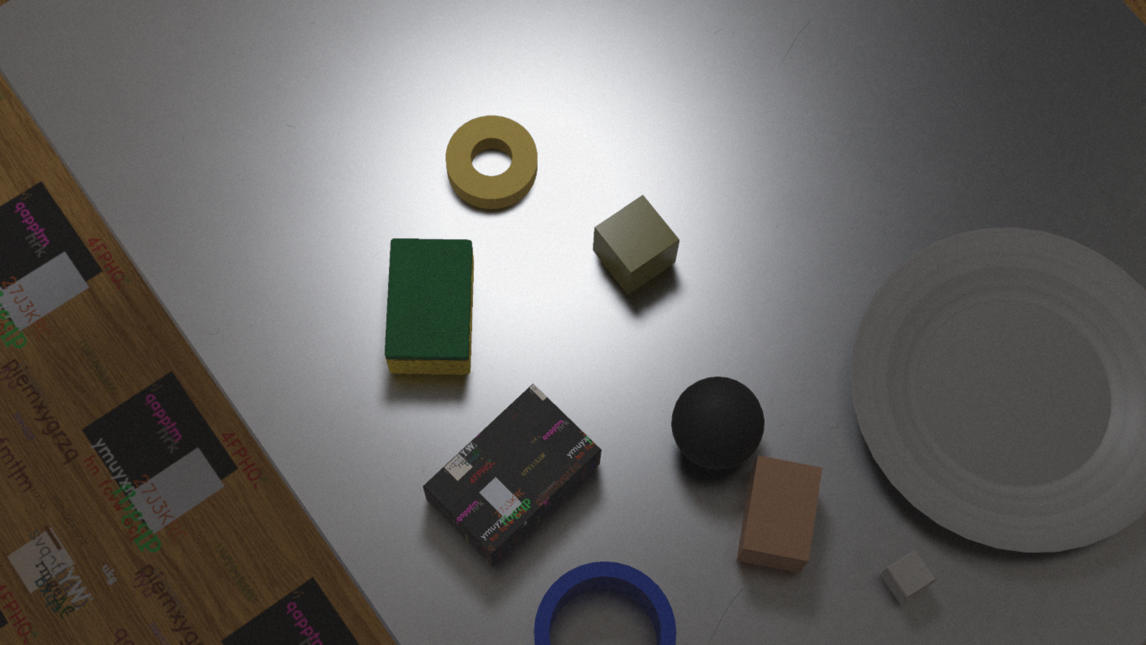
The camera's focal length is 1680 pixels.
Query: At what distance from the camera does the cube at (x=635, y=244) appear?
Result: 1.24 m.
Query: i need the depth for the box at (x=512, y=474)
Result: 1.18 m.
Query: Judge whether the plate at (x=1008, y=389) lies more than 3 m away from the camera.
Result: No.
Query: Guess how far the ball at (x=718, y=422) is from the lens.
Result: 1.17 m.
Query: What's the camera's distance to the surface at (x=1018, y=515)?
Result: 1.21 m.
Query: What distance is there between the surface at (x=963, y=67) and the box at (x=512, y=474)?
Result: 0.50 m.
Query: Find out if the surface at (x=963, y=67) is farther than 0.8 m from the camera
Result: Yes.
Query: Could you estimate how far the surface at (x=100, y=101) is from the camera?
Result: 1.32 m.
